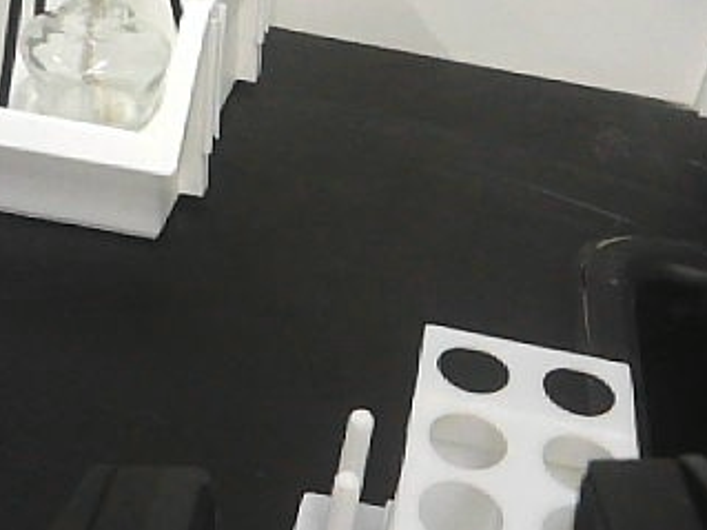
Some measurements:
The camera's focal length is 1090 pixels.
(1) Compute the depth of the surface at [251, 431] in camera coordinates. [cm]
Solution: The depth is 44.7 cm.
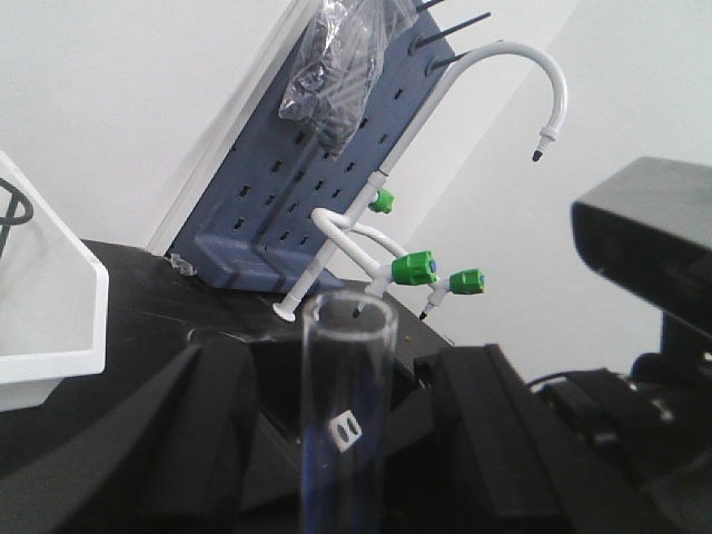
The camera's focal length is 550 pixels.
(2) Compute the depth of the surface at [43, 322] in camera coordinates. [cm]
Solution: The depth is 42.8 cm.
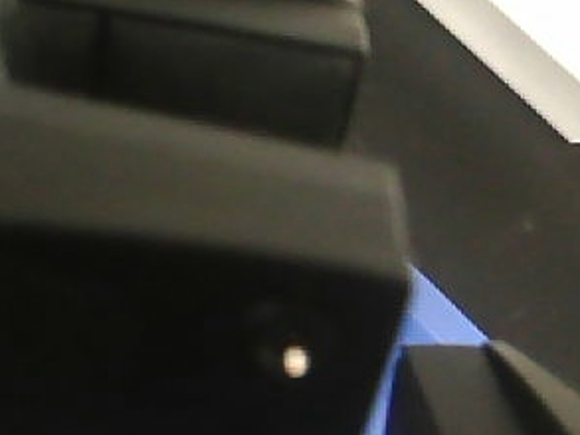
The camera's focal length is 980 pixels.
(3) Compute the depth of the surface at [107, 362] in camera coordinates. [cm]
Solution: The depth is 6.0 cm.
